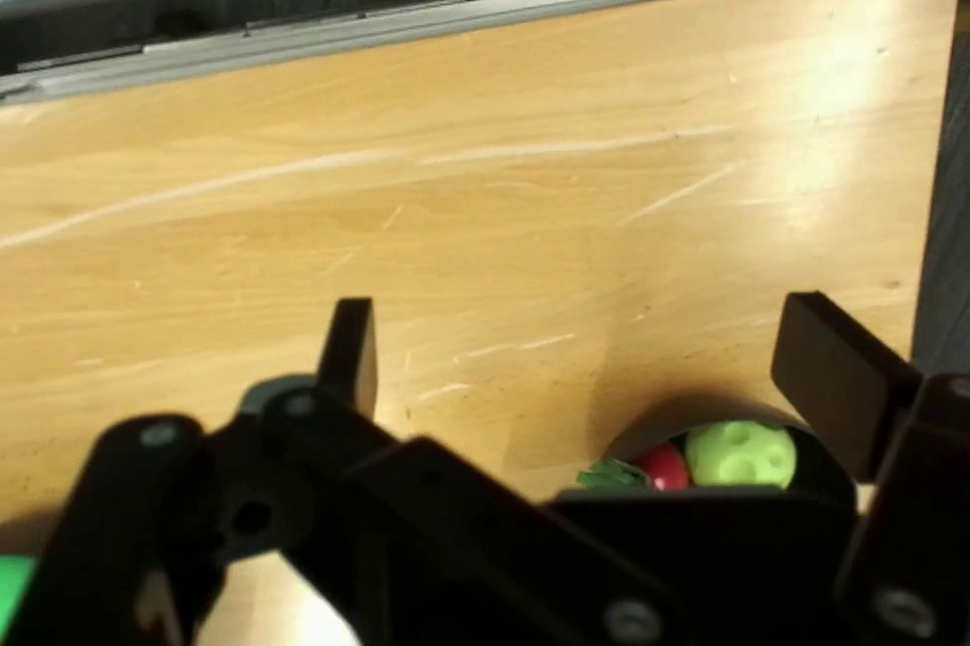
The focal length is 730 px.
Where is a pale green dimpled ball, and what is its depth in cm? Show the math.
Location: (740, 453)
Edge pixels: (685, 452), (796, 454)
Size in pixels = √((796 - 685)² + (454 - 452)²) = 111 px
Physical size ≈ 6.4 cm
Depth = focal length × physical size / size in pixels = 730 × 6.4 / 111 = 42.1 cm
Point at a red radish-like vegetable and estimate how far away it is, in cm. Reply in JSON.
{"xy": [661, 461], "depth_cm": 45.1}
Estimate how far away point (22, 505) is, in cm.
49.5
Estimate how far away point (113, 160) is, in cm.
40.0
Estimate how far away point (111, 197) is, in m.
0.41
